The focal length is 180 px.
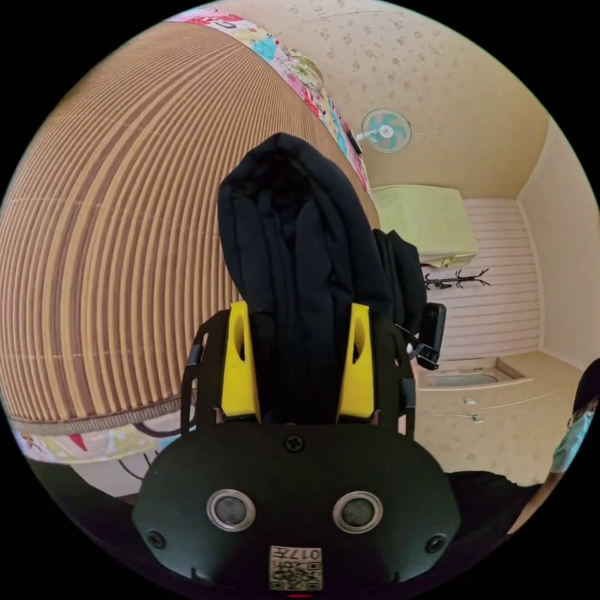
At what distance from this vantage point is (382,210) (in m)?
1.630

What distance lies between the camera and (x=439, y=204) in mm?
1365

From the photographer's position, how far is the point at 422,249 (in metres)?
1.487

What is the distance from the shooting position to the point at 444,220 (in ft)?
4.470

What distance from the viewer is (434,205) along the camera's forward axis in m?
1.386

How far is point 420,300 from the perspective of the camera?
0.458m

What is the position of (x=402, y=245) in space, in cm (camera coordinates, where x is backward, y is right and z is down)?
(-44.8, 28.7, -17.5)

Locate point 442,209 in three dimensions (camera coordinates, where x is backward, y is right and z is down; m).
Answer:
(-1.354, 1.491, -1.038)

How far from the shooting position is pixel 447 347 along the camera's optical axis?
5.516 feet

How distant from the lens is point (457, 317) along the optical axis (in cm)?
160.1

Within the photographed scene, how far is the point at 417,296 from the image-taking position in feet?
1.498
